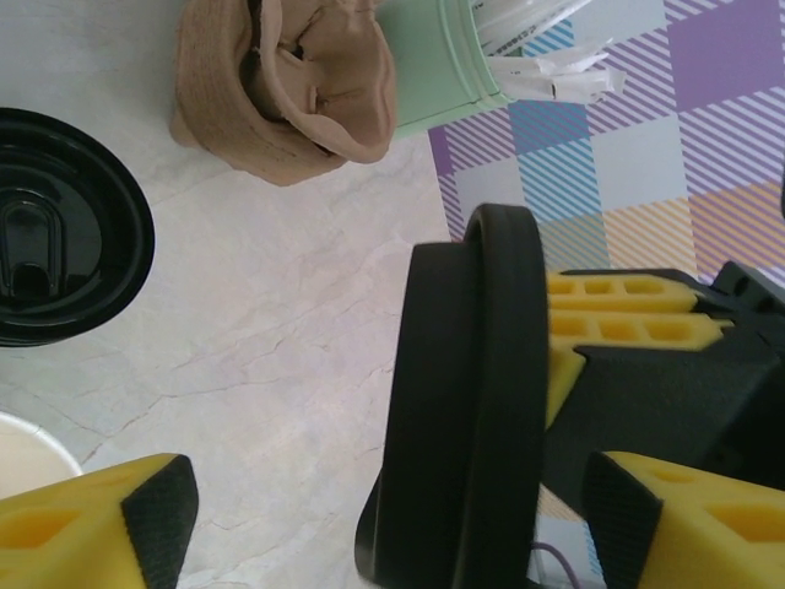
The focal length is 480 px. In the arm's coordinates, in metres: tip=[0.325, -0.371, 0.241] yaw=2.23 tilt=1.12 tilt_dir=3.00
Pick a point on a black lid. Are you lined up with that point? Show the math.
Black lid: pixel (77, 236)
Where the gripper would land if it went straight down: (389, 478)
Offset right in the image: about 0.006 m (as if seen from straight overhead; perspective puts the point's pixel left of the landing spot)
Offset up in the image: about 0.088 m
Image right, in the arm's axes = (cos(yaw), sin(yaw)) = (cos(2.23), sin(2.23)) = (-0.612, 0.790)
Image up, in the arm's axes = (-sin(yaw), cos(yaw)) = (-0.790, -0.612)
Move = offset right * image right + offset up * image up = 0.006 * (-0.612, 0.790) + 0.088 * (-0.790, -0.612) = (-0.073, -0.049) m
New position = tip + move = (0.325, -0.371) + (-0.073, -0.049) = (0.252, -0.420) m
Distance to move = sqrt((-0.073)^2 + (-0.049)^2) = 0.088 m
Lined up (within 0.02 m)? 0.088 >= 0.02, so no
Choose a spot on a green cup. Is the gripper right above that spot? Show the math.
Green cup: pixel (445, 80)
Where the gripper would land if it went straight down: (389, 478)
Offset right in the image: about 0.189 m
Offset up in the image: about 0.238 m
Image right, in the arm's axes = (cos(yaw), sin(yaw)) = (cos(2.23), sin(2.23)) = (-0.612, 0.790)
Image up, in the arm's axes = (-sin(yaw), cos(yaw)) = (-0.790, -0.612)
Move = offset right * image right + offset up * image up = 0.189 * (-0.612, 0.790) + 0.238 * (-0.790, -0.612) = (-0.304, 0.004) m
New position = tip + move = (0.325, -0.371) + (-0.304, 0.004) = (0.021, -0.367) m
Distance to move = sqrt((-0.304)^2 + 0.004^2) = 0.304 m
Lined up (within 0.02 m)? 0.304 >= 0.02, so no
